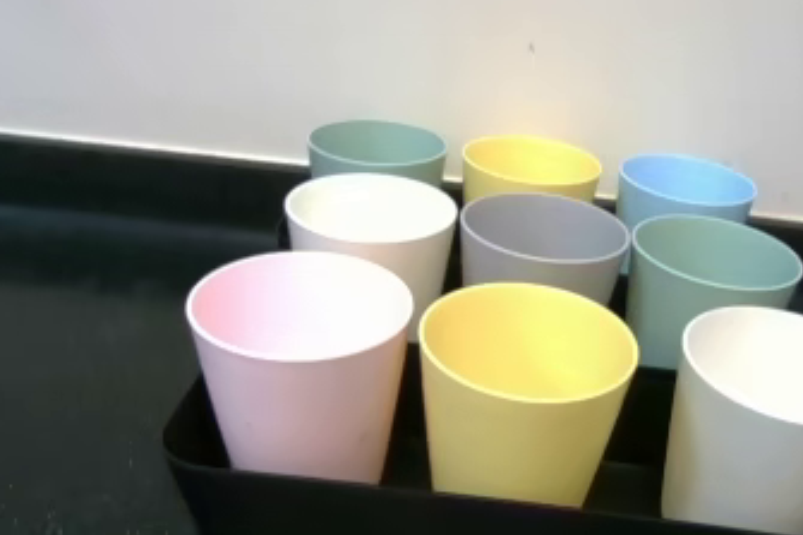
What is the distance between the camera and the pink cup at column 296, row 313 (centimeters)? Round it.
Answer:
30 cm
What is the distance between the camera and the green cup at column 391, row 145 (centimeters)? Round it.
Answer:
45 cm
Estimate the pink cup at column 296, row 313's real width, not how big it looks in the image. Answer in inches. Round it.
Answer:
3 in
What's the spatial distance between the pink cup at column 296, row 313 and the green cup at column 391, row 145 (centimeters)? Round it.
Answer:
19 cm
